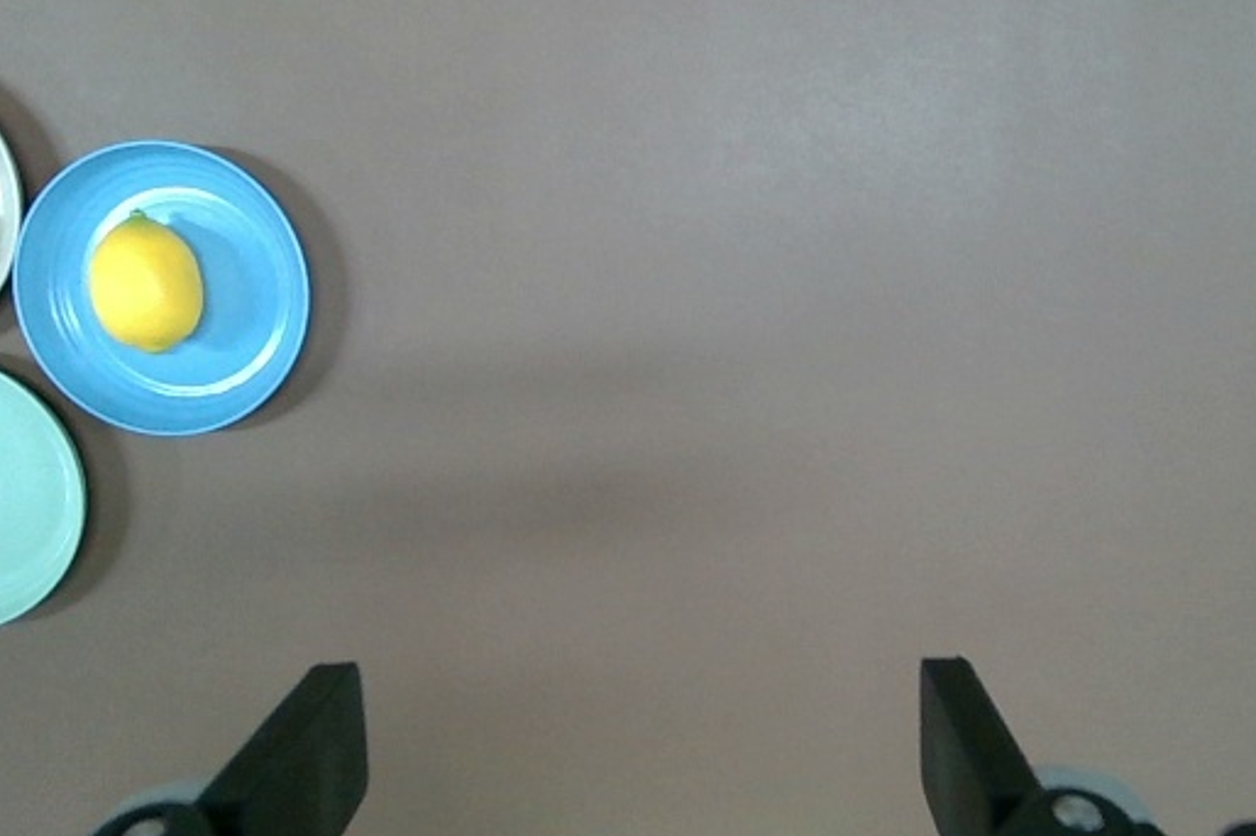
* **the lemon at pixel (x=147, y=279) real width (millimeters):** 78
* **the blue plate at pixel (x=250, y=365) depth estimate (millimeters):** 654
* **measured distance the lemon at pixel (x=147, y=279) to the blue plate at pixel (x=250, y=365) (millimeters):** 90
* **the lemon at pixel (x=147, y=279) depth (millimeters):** 594
